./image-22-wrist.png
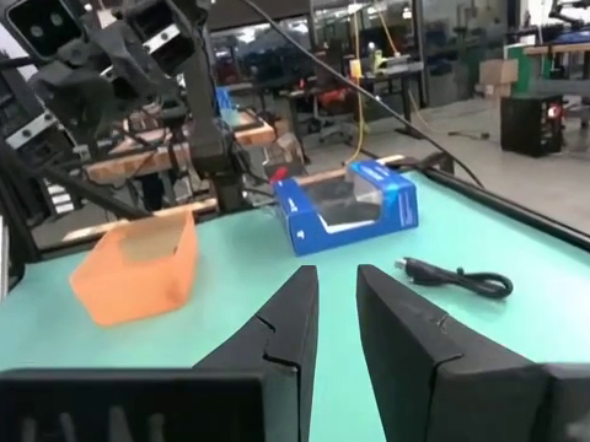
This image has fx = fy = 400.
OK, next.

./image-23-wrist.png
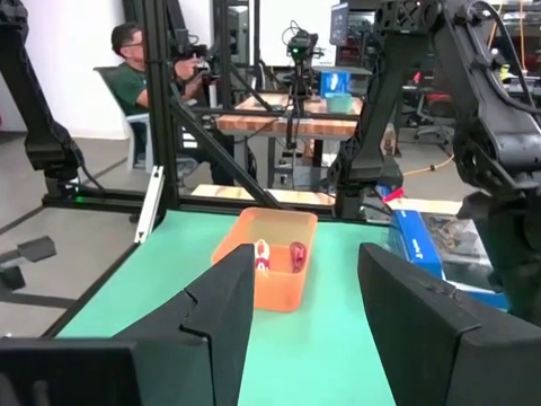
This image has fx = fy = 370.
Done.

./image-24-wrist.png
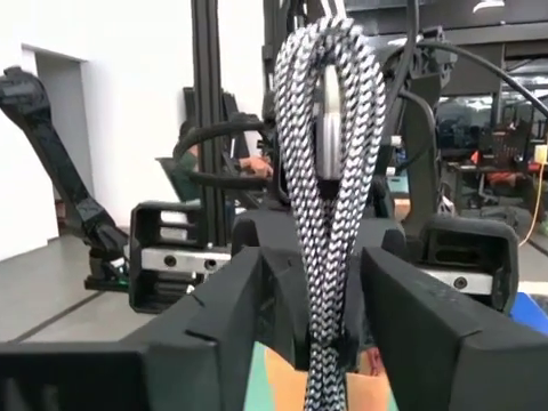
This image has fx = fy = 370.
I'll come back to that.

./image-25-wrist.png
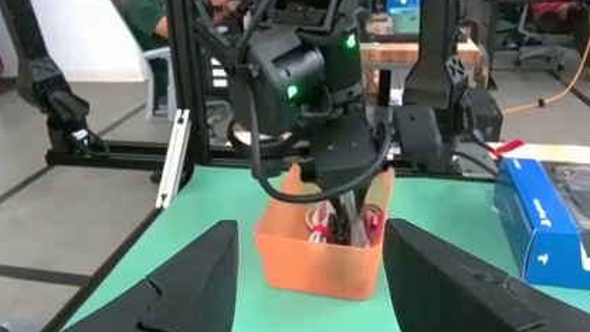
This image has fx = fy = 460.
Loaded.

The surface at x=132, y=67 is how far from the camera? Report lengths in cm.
403.5 cm
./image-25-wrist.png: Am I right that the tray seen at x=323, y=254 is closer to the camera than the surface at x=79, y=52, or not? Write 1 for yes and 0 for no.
1
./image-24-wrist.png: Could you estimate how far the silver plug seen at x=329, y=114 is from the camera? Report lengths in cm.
9.7 cm
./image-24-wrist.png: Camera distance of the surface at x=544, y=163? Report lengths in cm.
312.0 cm
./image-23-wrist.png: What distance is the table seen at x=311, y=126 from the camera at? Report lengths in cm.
156.1 cm
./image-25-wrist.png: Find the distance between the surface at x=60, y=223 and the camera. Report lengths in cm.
220.9 cm
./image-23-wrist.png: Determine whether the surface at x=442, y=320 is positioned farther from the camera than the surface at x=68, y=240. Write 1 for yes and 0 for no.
0
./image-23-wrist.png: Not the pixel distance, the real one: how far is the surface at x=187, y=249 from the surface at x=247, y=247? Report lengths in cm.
54.8 cm
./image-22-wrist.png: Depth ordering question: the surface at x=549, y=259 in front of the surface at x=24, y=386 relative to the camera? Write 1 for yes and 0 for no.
0
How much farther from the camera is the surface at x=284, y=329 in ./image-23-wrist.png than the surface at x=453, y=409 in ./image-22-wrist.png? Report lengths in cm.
40.3 cm
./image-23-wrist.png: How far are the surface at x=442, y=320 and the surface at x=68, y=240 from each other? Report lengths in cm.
264.1 cm
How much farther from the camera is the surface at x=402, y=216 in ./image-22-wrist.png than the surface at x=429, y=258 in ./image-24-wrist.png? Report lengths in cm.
26.2 cm
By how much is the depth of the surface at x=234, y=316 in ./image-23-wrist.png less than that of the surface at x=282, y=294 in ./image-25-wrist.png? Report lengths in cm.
38.5 cm
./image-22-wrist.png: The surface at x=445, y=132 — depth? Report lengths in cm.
297.0 cm
